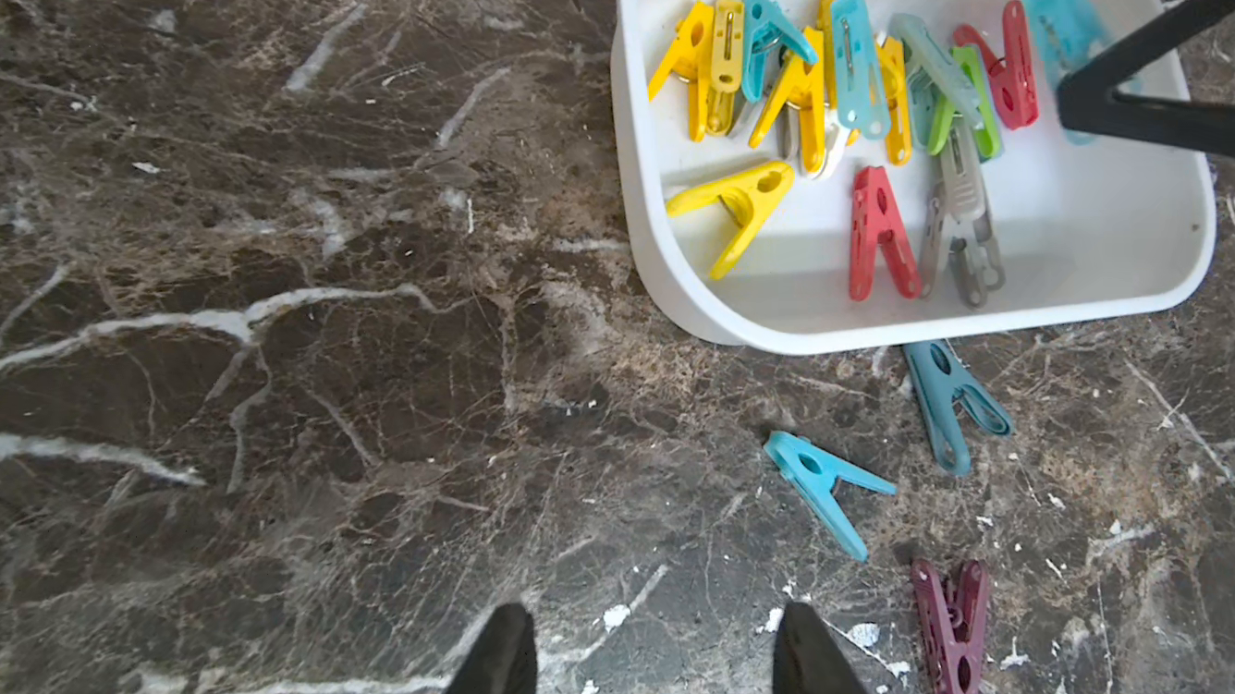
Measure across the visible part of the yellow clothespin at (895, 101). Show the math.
True size ≈ 5.6 cm
Edges: (890, 37), (900, 165)
Size in pixels = √((900 - 890)² + (165 - 37)²) = 128 px
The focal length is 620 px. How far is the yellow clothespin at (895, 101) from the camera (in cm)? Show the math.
Depth = focal length × true size / size in pixels = 620 × 5.6 / 128 = 27.1 cm
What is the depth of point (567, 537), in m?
0.22
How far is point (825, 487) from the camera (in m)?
0.24
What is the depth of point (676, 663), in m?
0.22
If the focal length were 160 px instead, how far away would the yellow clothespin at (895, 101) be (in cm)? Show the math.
Depth = focal length × true size / size in pixels = 160 × 5.6 / 128 = 7.0 cm
